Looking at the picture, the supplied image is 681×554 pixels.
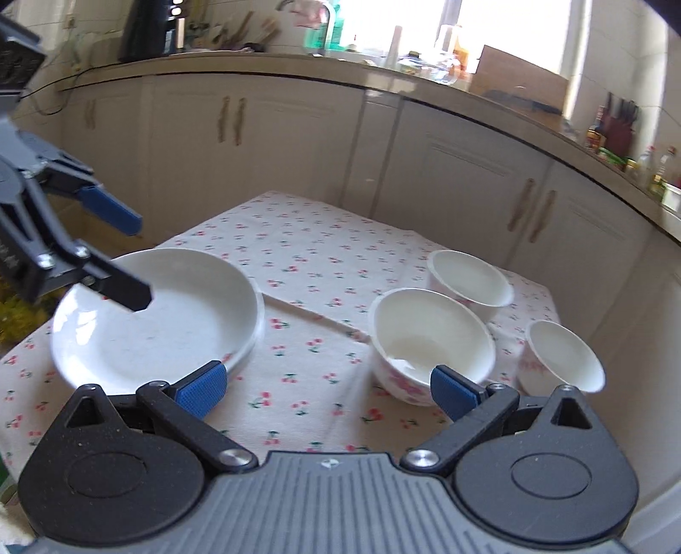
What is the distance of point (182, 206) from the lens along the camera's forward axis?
3.254ft

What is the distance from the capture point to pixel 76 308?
8.37 inches

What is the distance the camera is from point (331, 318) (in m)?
0.32

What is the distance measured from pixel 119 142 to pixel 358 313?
1229 mm

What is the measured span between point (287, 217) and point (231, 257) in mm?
150

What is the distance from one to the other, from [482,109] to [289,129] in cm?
47.6

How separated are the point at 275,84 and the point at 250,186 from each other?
1.009 ft

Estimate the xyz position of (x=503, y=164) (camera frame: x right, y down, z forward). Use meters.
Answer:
(0.393, -0.293, 0.603)

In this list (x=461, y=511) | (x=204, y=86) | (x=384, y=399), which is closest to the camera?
(x=461, y=511)

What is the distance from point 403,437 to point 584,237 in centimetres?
72.5

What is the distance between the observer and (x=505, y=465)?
0.05 meters

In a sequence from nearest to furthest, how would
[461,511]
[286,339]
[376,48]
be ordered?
[461,511] < [286,339] < [376,48]

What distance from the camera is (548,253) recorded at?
0.65m

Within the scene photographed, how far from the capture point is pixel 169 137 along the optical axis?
86.2cm

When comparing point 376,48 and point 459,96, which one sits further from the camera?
point 376,48

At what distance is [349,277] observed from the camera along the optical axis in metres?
0.39

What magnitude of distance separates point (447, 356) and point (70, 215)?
1.71 meters

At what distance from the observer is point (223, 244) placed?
1.299 feet

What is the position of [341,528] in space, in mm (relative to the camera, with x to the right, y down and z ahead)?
(1, 35, 38)

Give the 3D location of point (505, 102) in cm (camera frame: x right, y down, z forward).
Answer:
(57.6, -62.9, 79.6)

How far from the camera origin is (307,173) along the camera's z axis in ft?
2.59

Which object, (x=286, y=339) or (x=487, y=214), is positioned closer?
(x=286, y=339)

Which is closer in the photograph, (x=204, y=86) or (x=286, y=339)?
(x=286, y=339)
